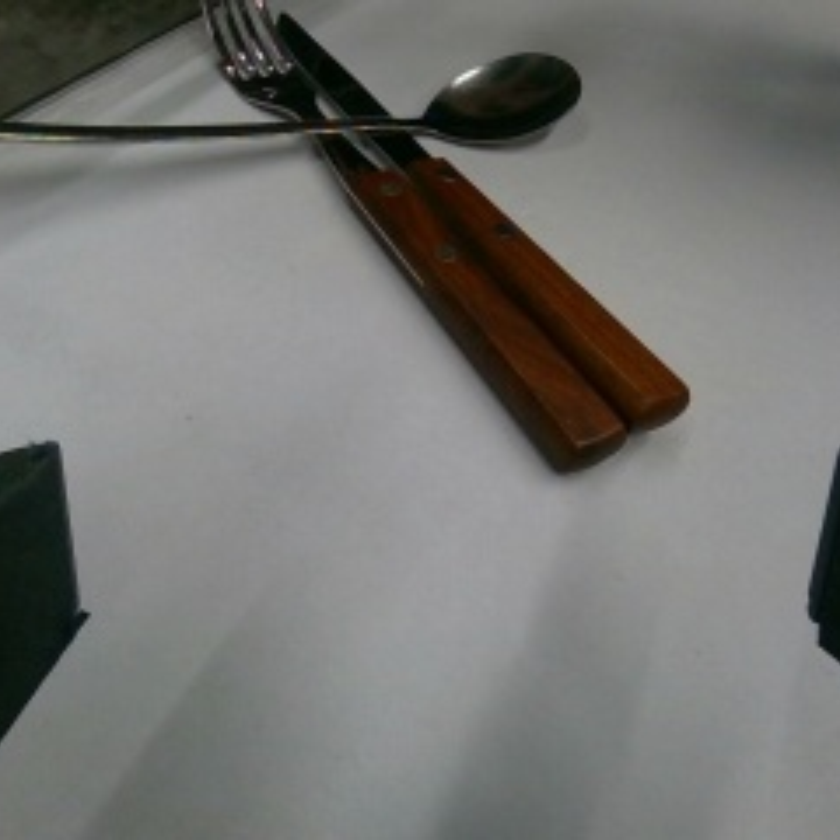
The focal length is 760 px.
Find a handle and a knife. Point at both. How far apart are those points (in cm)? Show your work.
Handle: at (561, 411), depth ≈ 15.4 cm
Knife: at (628, 376), depth ≈ 15.7 cm
Gap in the image plane ≈ 1.6 cm
Depth gap = 15.7 - 15.4 = 0.3 cm
Straight-line distance = sqrt(gap in the image plane^2 + depth gap^2) = sqrt(1.6^2 + 0.3^2) = 1.6 cm
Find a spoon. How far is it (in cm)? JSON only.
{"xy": [505, 99], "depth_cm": 23.0}
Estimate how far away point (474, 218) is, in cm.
19.0
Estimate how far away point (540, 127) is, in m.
0.230
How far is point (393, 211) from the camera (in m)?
0.190
